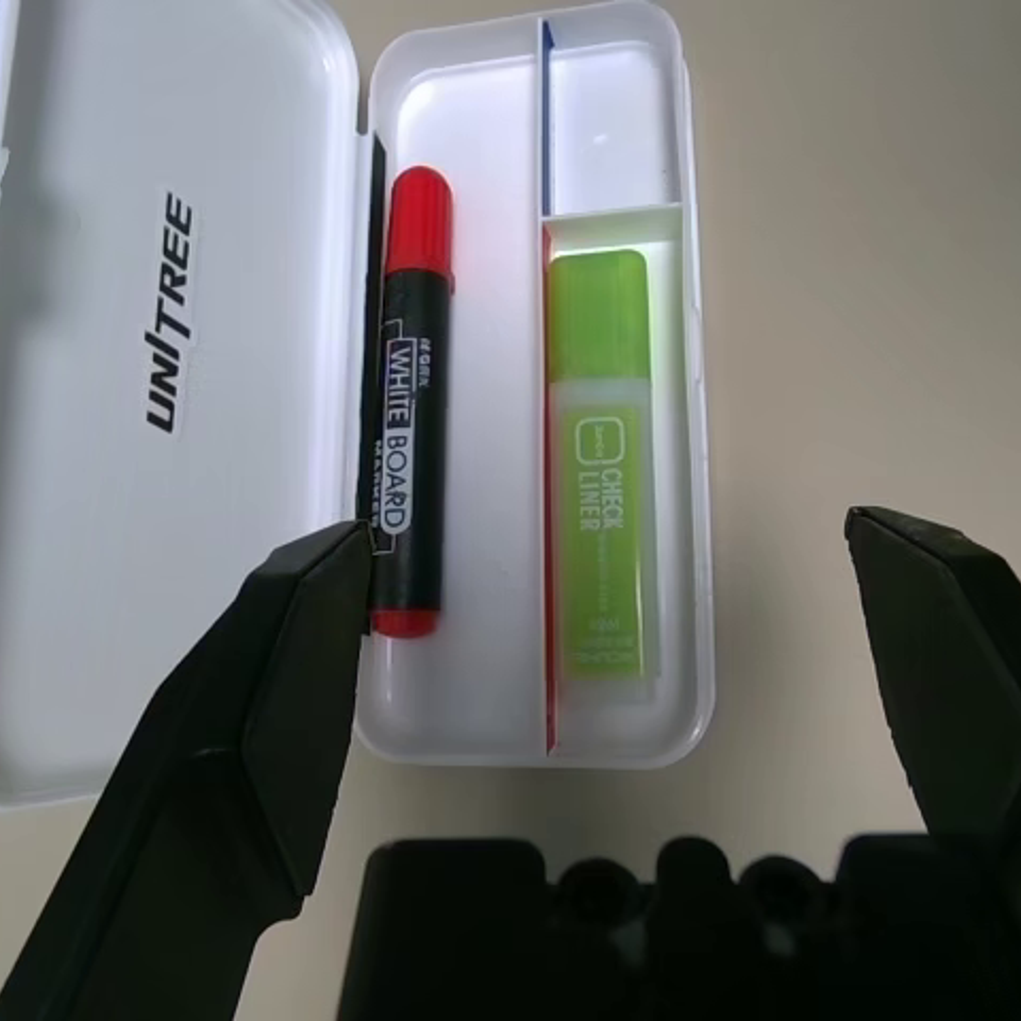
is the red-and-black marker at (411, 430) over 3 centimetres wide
no
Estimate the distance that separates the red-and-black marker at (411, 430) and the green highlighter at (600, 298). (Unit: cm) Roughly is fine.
6 centimetres
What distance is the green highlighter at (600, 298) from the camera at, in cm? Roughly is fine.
21 centimetres
